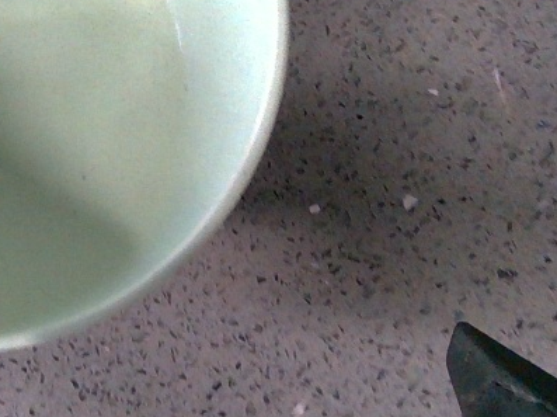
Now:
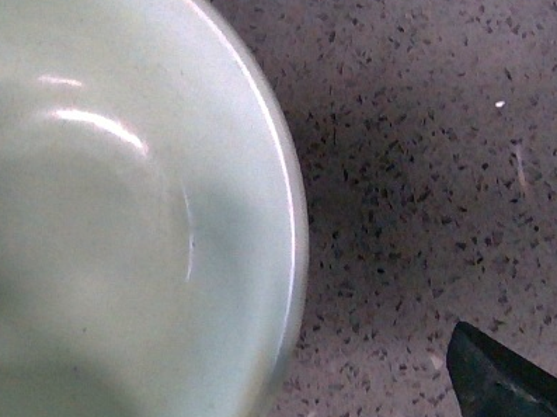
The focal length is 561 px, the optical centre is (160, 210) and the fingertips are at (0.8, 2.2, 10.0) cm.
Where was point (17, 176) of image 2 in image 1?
[22, 39]
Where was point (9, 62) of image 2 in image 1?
out of view
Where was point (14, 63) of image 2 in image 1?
out of view
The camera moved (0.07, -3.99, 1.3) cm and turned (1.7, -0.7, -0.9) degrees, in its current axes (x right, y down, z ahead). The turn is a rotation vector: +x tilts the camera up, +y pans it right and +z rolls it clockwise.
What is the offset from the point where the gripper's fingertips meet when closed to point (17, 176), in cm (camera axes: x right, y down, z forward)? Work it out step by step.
In image 1: (22, 39)
Lens distortion: small
With the camera's turn undone = (22, 39) rotated by (-1.7, 0.7, 0.9) degrees = (33, 55)
Parallax in y = 55 − 176 = -121 px
Pixels from centre = 55 − 210 = -155 px
Depth = (focal length × move down − pixels from centre × move ahead) / parallax = (561 × (-3.99) − (-155) × 1.3) / (-121) = (-2238.39 − (-201.5)) / (-121) = -2036.89 / (-121) = 16.8 cm
Right of the camera = (x − centre x) × depth / focal length = (17 − 160) × 16.8 / 561 = -4.3 cm
Down from the camera = (y − centre y) × depth / focal length = (176 − 210) × 16.8 / 561 = -1.0 cm
Offset = (right, down, depth) − fingertips = (-4.3, -1.0, 16.8) − (0.8, 2.2, 10.0) = (-5.1, -3.2, 6.8) cm
Would the fingertips close on that exact spot? no
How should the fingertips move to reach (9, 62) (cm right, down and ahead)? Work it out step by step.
In image 1: out of view, so can't triangulate
Estimated depth ≈ 15.0 cm
Right of the camera = (x − centre x) × depth / focal length = (9 − 160) × 15.0 / 561 = -4.0 cm
Down from the camera = (y − centre y) × depth / focal length = (62 − 210) × 15.0 / 561 = -4.0 cm
Offset = (right, down, depth) − fingertips = (-4.0, -4.0, 15.0) − (0.8, 2.2, 10.0) = (-4.8, -6.2, 5.0) cm
Would the fingertips close on that exact spot? no
